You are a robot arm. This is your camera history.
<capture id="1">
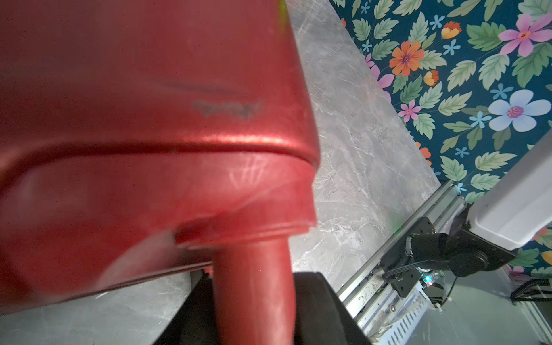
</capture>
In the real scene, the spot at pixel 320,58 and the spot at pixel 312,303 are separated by 585 mm, point to point.
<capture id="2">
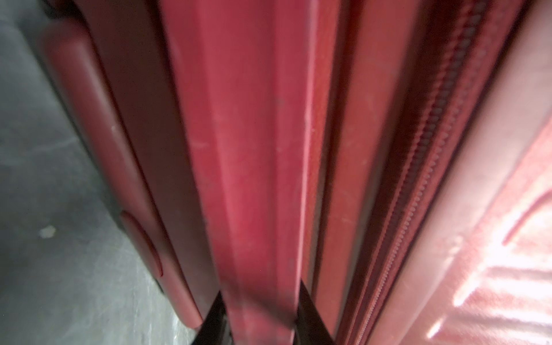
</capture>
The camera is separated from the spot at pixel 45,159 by 73 mm.
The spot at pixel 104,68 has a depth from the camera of 60 mm.
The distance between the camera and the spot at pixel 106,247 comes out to 98 mm.
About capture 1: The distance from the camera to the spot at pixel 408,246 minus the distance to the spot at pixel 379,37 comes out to -211 mm.
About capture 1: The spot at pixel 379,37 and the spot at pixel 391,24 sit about 37 mm from each other.
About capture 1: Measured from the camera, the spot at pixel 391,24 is 550 mm away.
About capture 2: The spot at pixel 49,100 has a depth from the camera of 73 mm.
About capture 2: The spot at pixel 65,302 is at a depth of 81 mm.
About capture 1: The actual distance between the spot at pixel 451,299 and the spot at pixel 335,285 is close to 300 mm.
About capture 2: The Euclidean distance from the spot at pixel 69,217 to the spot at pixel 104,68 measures 63 mm.
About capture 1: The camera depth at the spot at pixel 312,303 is 64 mm.
